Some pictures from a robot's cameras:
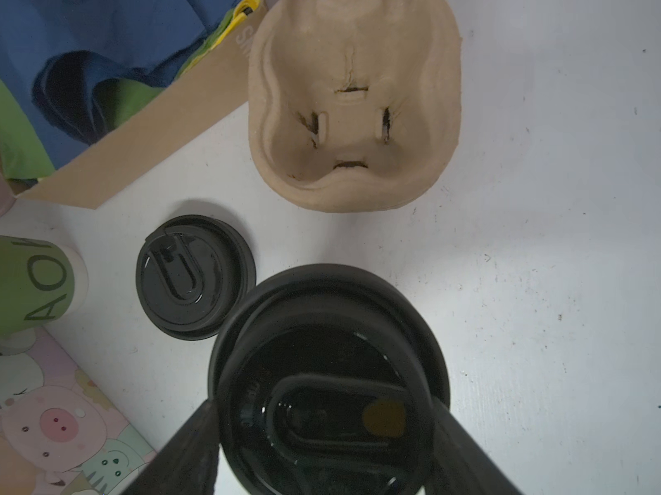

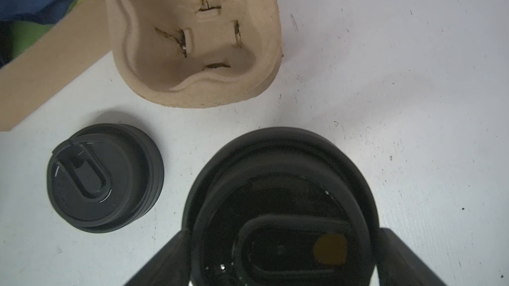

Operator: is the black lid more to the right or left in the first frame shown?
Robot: left
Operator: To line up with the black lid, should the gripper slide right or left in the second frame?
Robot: left
